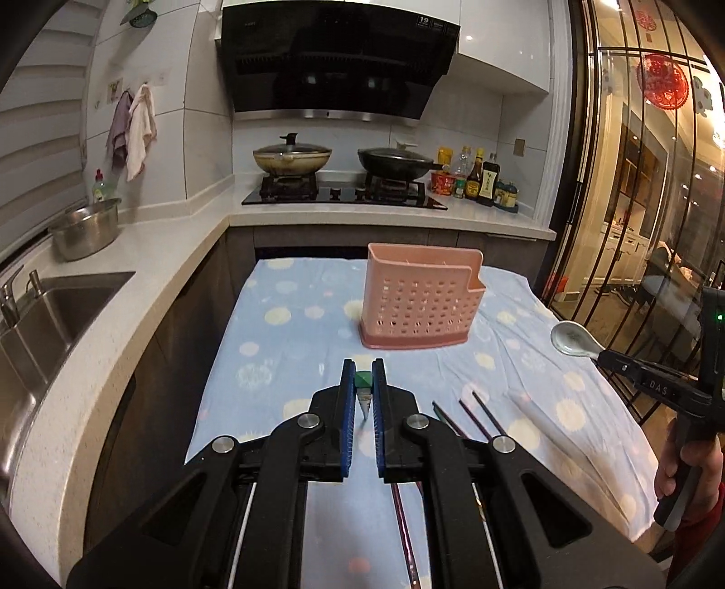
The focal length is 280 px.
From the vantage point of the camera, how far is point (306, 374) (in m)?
0.36

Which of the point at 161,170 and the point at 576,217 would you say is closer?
the point at 161,170

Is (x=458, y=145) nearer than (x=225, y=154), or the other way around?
(x=225, y=154)

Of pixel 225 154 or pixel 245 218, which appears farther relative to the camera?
pixel 225 154

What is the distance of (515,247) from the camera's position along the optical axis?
1033 millimetres

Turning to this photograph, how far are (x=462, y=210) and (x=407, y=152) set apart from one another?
326mm

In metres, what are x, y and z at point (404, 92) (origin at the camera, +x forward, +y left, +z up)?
(1.011, -0.188, 0.914)

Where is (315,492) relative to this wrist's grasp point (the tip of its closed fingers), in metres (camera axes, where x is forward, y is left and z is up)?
(0.093, 0.047, -0.162)

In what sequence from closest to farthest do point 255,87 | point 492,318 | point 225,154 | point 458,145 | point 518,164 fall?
point 492,318
point 255,87
point 225,154
point 518,164
point 458,145

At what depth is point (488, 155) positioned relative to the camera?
3.859 feet

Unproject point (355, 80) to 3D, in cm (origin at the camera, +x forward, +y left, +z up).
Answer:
(95.0, 3.6, 92.7)

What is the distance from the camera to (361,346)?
0.42 metres

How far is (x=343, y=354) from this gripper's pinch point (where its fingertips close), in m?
0.28

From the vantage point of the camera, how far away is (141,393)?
0.31 metres

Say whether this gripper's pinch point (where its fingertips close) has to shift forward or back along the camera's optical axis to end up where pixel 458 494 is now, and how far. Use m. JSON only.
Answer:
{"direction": "back", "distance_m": 0.089}

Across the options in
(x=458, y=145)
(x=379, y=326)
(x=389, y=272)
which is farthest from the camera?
(x=458, y=145)

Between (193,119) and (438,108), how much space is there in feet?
3.83

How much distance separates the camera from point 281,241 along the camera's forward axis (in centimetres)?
86.0

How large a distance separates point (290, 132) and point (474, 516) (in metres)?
1.43

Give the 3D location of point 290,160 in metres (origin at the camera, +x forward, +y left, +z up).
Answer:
(0.889, 0.260, 0.478)

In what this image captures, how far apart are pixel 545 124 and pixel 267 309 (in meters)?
1.40

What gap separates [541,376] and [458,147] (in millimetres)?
1355

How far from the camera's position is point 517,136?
1147mm

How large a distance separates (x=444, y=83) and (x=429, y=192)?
64.3cm

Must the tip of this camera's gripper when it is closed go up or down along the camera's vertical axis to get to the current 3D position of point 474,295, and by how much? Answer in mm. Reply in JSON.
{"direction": "up", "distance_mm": 34}

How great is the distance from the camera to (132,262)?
18.31 inches

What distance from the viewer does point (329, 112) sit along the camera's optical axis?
3.565 feet
